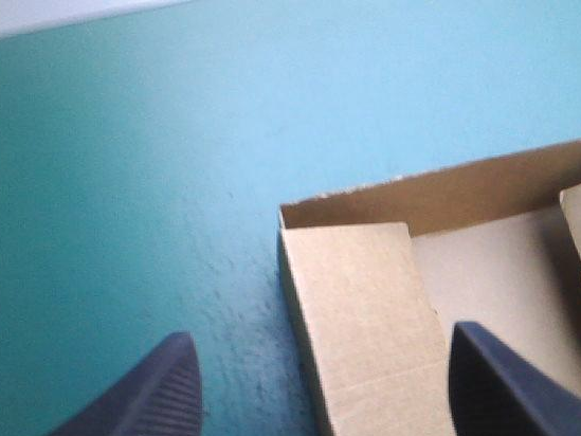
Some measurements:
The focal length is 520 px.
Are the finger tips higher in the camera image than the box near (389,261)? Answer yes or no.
No.

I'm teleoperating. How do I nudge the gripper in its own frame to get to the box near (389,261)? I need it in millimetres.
45 millimetres to the right, 65 millimetres down, 200 millimetres forward.

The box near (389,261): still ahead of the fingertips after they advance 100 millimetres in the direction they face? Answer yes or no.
Yes.

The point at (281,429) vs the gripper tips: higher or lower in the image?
Lower.

